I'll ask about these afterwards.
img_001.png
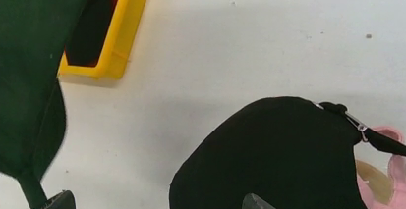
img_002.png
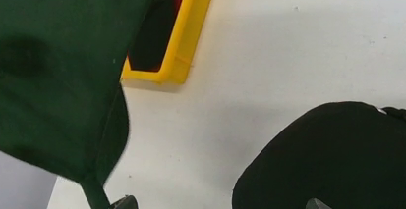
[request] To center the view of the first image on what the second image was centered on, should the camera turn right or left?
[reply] left
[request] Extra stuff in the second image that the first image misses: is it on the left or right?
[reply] left
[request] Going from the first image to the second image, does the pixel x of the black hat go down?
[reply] no
